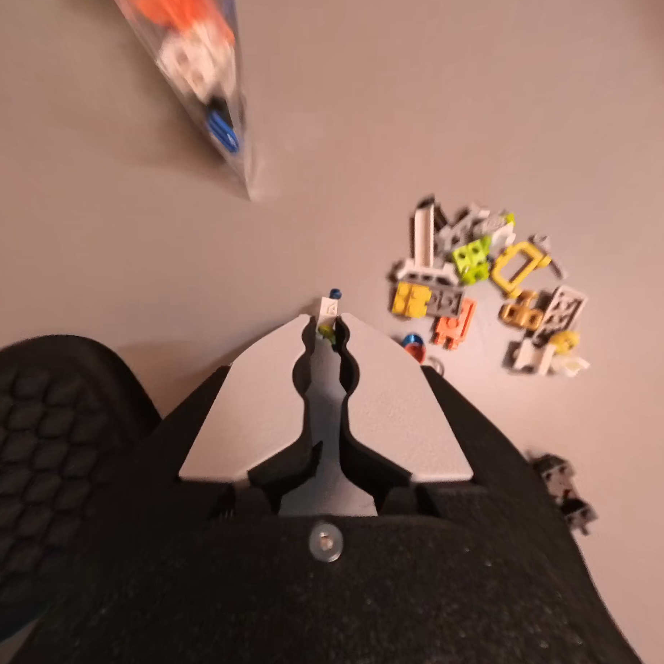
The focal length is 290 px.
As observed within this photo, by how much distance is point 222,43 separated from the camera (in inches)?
4.76

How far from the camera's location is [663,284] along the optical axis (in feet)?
0.56

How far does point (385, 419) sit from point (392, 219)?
0.423 feet

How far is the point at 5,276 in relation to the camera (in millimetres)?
164

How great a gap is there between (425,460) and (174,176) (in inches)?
7.60

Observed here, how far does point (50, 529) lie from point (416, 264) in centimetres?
23.0

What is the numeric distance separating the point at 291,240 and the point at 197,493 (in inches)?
5.45

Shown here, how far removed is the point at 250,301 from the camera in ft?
0.54

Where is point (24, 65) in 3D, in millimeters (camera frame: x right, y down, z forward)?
(-180, -156, 170)

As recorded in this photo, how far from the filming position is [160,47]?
4.64 inches

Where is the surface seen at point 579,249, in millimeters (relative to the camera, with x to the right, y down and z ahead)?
(141, -47, 171)

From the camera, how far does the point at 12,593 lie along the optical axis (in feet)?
0.45

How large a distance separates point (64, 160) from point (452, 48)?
23.5 centimetres

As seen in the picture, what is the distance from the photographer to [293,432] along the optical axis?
0.236ft

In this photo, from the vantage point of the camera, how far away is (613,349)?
168 mm

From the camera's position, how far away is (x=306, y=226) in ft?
0.55

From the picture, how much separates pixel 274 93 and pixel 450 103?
103 millimetres

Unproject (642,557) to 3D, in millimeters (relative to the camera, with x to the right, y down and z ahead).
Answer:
(170, 124, 161)

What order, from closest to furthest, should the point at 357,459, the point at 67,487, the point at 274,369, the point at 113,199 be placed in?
the point at 357,459, the point at 274,369, the point at 67,487, the point at 113,199

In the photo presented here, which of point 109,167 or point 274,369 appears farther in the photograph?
point 109,167

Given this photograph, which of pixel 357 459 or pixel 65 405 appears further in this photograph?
pixel 65 405

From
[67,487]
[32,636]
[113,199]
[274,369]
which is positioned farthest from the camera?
[113,199]

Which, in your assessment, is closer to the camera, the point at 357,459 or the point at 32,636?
the point at 32,636
